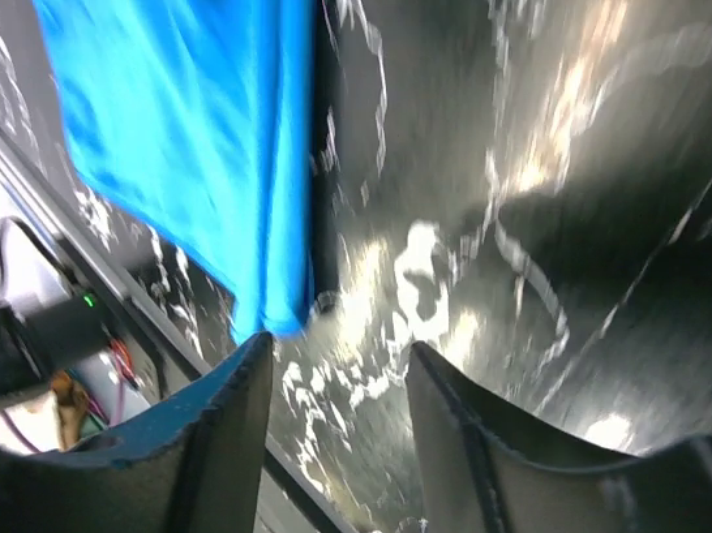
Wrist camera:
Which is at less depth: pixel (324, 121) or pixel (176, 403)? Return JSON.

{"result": "pixel (176, 403)"}

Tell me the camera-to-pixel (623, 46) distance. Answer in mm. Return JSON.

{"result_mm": 107}

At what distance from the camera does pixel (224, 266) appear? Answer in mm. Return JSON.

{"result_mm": 263}

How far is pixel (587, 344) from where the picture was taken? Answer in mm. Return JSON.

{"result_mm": 138}

